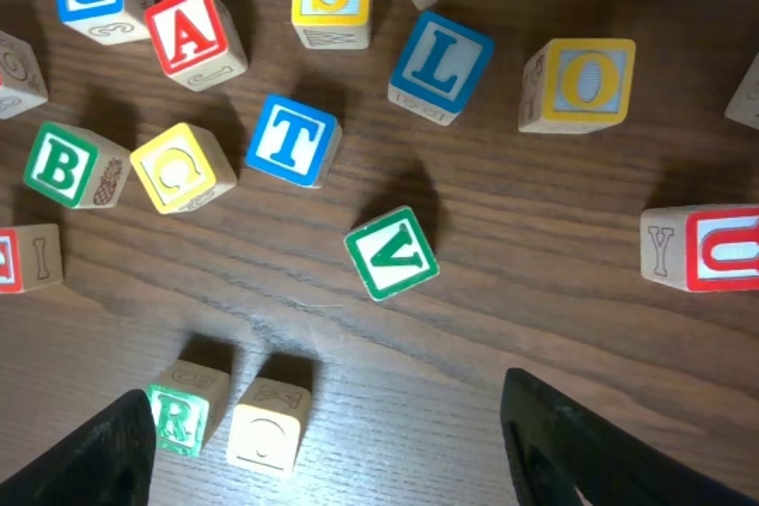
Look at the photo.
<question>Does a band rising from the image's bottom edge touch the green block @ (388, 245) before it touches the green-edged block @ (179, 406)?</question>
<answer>No.</answer>
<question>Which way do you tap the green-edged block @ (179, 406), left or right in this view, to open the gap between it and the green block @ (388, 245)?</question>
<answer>Left.</answer>
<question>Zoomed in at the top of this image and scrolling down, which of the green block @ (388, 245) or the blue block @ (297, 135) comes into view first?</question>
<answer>The blue block.</answer>
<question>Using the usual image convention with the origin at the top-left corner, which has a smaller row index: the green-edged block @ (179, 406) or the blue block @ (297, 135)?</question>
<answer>The blue block.</answer>
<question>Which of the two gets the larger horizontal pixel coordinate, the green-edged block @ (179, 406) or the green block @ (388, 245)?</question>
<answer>The green block.</answer>
